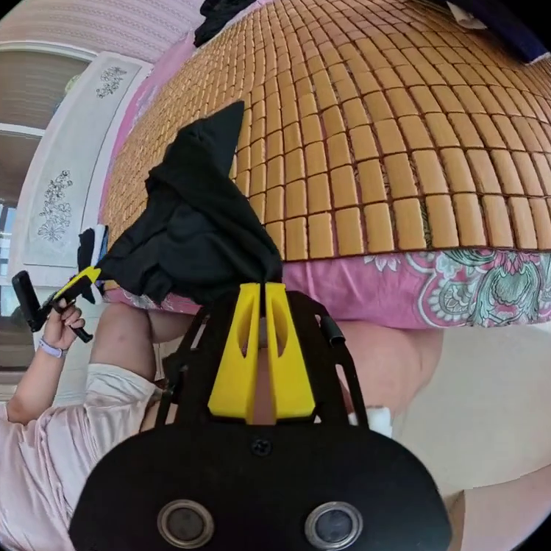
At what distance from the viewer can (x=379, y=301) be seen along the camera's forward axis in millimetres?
156

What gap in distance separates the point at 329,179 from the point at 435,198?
91mm

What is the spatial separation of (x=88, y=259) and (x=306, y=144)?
0.901m

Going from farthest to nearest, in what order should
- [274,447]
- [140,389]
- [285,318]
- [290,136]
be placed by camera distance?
[140,389], [290,136], [285,318], [274,447]

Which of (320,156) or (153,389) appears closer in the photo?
(320,156)

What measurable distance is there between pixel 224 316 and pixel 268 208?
0.146 m

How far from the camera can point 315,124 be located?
18.1 cm

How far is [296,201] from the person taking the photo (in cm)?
18.7

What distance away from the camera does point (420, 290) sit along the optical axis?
0.450ft

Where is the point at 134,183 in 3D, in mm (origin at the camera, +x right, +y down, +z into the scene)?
(-424, -288, 506)

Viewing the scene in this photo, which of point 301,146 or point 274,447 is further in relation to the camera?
point 301,146

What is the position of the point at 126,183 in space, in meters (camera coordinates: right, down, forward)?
(-0.526, -0.339, 0.580)

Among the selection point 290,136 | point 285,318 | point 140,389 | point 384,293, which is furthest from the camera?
point 140,389

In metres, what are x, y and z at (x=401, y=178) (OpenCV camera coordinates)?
(0.098, -0.075, 0.135)

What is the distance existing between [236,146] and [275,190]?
0.114 metres

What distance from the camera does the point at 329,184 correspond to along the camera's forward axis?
0.171 m

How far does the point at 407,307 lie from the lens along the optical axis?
146 millimetres

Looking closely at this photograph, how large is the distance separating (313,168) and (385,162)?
0.068m

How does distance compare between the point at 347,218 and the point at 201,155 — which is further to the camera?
the point at 201,155

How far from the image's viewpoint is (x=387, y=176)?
0.467 ft

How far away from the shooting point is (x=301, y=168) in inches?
7.41

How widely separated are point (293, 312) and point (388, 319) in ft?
0.359

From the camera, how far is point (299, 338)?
81 mm
